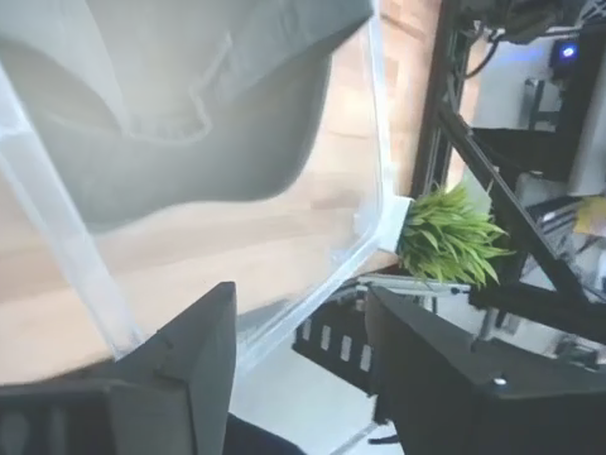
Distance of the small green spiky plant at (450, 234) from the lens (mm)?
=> 505
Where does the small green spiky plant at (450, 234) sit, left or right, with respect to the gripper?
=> right
